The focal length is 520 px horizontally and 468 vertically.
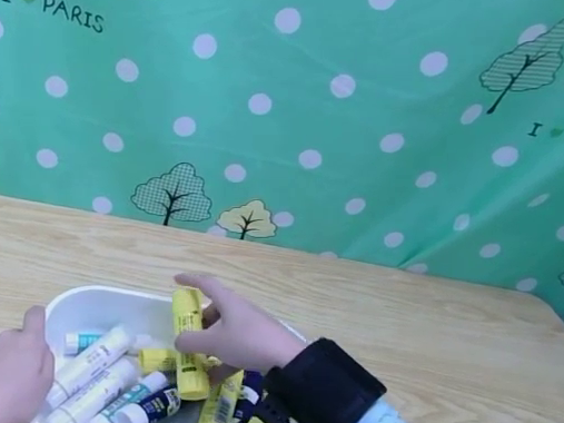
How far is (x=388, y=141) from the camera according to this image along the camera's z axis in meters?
0.637

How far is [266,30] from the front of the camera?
54.6cm

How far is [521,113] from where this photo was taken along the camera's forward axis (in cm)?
66.9

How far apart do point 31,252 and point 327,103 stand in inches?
15.03

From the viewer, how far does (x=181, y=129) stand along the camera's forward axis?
59.2 centimetres

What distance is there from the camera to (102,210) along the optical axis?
642 millimetres

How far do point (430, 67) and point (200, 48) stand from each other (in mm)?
238

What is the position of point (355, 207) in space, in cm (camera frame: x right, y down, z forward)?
(8.8, -0.6, 69.7)

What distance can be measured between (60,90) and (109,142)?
87 millimetres

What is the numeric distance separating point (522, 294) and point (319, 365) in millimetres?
558

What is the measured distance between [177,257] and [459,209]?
361 millimetres

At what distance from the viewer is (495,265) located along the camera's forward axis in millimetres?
785

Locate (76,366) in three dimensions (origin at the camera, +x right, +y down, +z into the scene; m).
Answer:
(-0.169, 0.144, 0.410)

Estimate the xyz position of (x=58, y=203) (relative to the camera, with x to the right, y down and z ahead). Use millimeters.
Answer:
(-285, -11, 624)

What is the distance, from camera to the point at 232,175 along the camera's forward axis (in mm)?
643

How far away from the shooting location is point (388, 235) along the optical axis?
73.9 centimetres

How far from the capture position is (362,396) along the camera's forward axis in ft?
1.092
